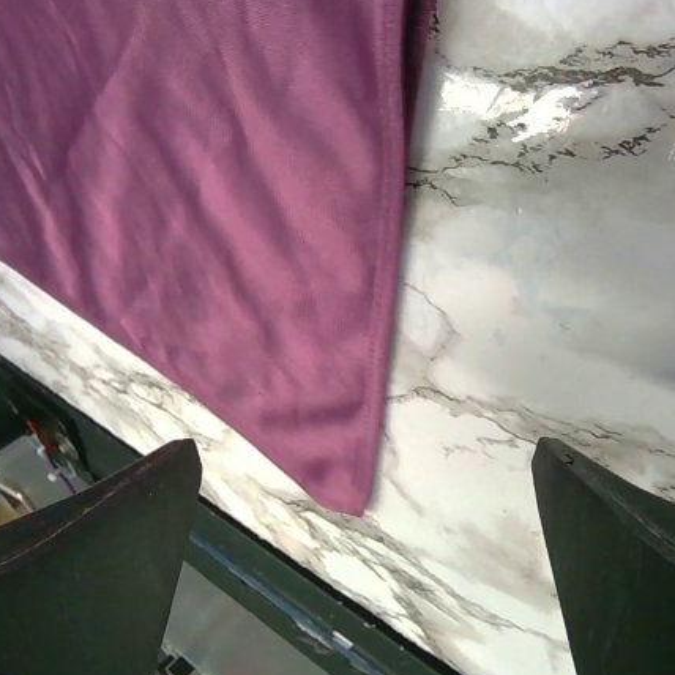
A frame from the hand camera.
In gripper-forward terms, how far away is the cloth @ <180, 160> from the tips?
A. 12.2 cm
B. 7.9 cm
A
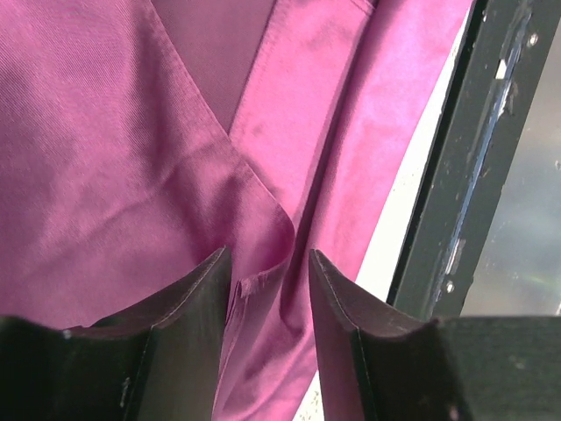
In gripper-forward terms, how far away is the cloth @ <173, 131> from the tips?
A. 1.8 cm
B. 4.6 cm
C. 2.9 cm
B
